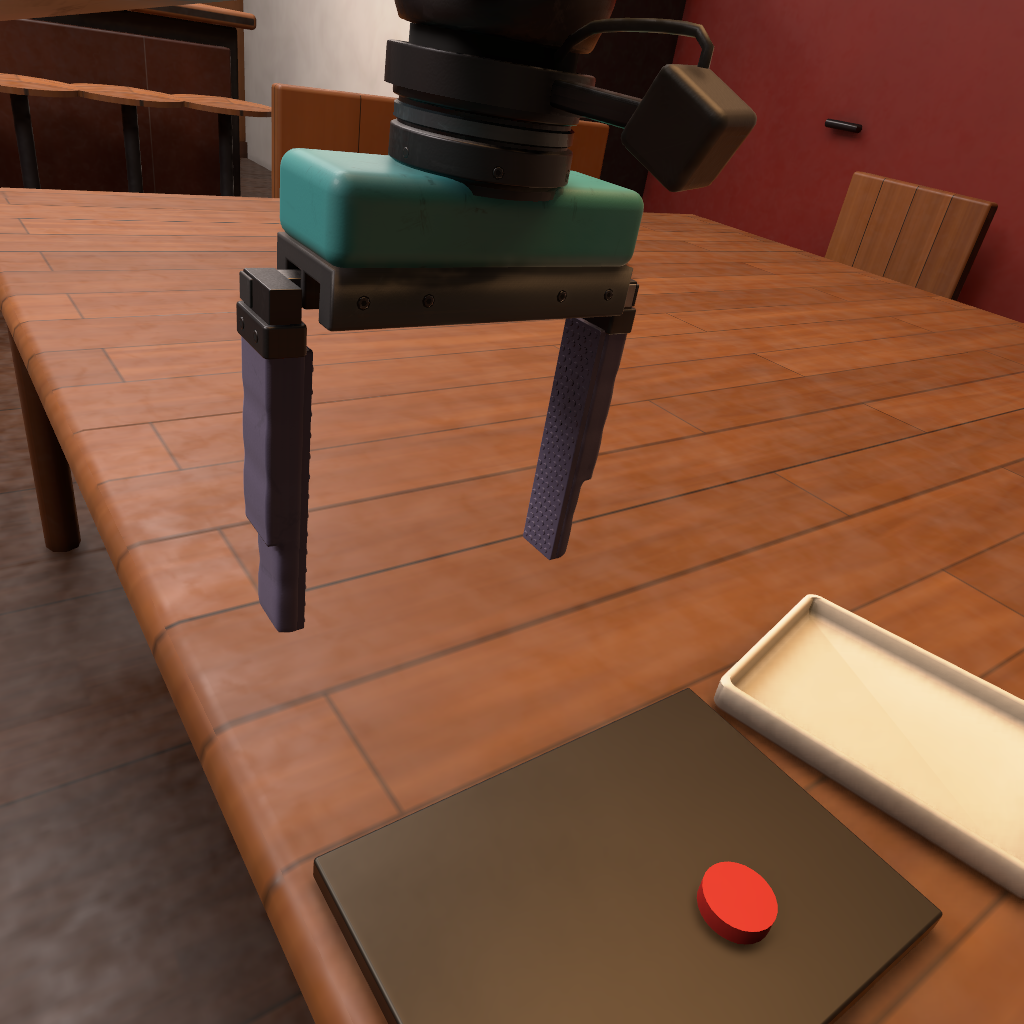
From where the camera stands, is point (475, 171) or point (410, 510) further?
point (410, 510)

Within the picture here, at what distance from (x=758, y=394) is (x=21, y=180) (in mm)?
3338

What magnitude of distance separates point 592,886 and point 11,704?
1.338 metres

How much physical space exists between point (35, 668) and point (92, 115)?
2.729 m

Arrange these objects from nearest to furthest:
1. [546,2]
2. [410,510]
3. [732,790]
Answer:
1. [546,2]
2. [732,790]
3. [410,510]

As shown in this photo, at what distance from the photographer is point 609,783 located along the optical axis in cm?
43.5

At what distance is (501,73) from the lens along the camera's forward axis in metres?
0.233

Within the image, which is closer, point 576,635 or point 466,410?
point 576,635

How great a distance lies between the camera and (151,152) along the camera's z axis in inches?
133.27

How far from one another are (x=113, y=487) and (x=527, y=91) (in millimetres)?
530

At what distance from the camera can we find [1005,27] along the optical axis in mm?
1989

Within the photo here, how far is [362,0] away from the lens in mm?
4610

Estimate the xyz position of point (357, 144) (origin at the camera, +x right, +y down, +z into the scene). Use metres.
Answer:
(-0.374, -0.890, 1.901)

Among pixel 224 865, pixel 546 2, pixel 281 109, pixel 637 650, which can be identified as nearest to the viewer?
pixel 546 2

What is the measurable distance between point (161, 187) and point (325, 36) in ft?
7.536

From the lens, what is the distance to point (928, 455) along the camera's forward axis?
97.9cm

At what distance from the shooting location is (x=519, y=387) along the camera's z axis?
0.966 m

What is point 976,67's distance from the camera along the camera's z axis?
205.7 centimetres

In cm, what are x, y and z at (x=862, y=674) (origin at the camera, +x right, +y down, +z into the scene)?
(25.3, 11.7, 56.7)

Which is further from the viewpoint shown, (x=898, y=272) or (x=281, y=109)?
(x=898, y=272)

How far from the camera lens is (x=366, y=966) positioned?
1.093 feet

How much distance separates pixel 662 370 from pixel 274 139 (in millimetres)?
1227

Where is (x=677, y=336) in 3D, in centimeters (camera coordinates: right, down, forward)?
(26.6, -28.2, 126.4)
